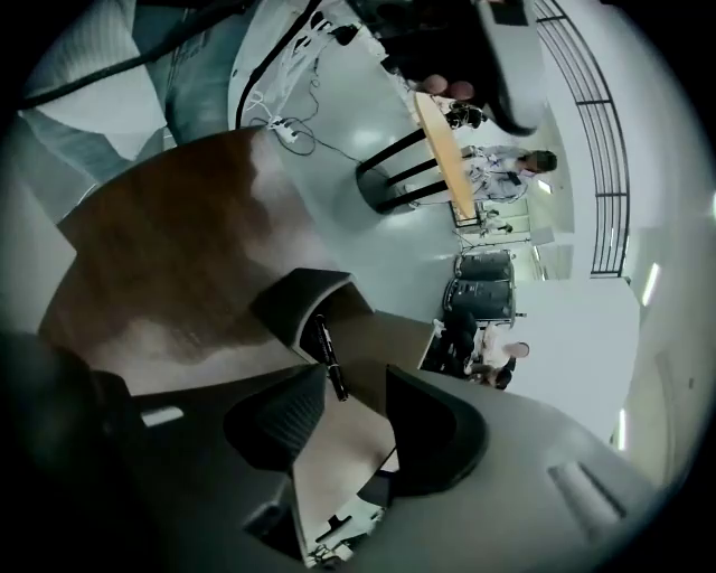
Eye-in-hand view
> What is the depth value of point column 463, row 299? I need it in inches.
Roughly 93.6 inches
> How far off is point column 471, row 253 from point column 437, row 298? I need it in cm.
Roughly 153.9 centimetres
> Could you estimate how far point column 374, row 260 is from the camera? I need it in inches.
Roughly 52.1 inches
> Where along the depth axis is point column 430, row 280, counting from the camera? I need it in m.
Roughly 2.079 metres
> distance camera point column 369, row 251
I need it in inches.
Roughly 50.4 inches
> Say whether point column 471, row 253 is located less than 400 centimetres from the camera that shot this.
Yes
